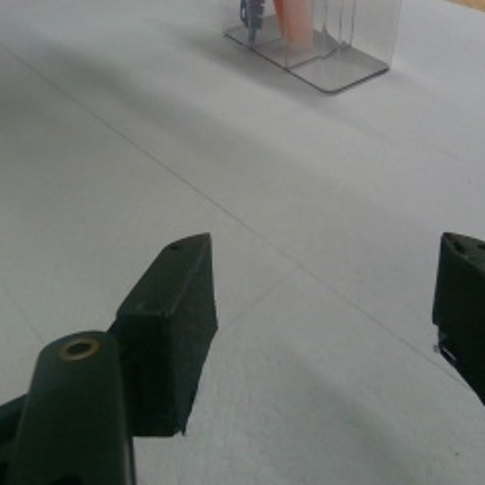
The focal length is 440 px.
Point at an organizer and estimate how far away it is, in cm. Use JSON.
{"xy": [326, 37], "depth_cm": 25.0}
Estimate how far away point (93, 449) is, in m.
0.05
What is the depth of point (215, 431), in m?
0.14
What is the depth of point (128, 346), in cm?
7.1
